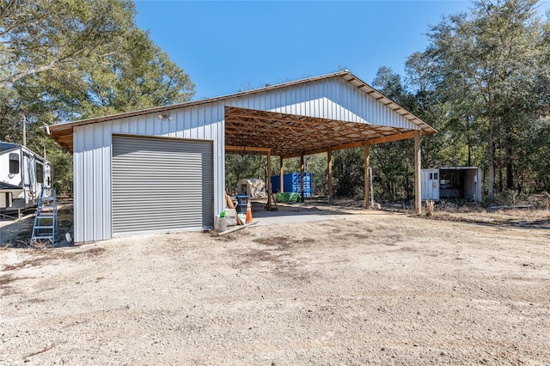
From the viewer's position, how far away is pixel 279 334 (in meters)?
2.78

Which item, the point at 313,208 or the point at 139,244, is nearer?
the point at 139,244

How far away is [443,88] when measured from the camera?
17.2 metres

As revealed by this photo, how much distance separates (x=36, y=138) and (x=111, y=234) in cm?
2418

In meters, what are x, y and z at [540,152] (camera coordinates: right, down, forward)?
(13.86, -1.59, 14.70)

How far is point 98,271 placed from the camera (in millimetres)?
5062

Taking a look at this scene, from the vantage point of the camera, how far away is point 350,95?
11148 millimetres

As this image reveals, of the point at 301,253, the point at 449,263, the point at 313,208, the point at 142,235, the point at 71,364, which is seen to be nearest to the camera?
the point at 71,364

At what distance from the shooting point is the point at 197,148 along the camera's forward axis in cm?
864

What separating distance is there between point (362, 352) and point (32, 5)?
1413 centimetres

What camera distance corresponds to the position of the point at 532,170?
16.2 metres

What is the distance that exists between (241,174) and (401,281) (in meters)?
26.3

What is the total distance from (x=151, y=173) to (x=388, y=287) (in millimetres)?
6829

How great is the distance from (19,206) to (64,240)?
6787 millimetres

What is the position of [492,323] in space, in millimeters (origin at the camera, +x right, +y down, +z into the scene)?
(2246, 1448, 2898)

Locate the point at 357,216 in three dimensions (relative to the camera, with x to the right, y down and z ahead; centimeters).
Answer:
(346, 143, 1187)

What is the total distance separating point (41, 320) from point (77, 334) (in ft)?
2.39

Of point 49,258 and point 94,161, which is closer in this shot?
point 49,258

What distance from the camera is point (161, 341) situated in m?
2.66

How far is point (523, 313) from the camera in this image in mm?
3135

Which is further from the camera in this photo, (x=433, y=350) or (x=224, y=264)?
(x=224, y=264)

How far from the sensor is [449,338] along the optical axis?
8.61 ft

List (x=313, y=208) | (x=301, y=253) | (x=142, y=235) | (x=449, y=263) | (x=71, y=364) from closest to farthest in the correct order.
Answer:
(x=71, y=364), (x=449, y=263), (x=301, y=253), (x=142, y=235), (x=313, y=208)
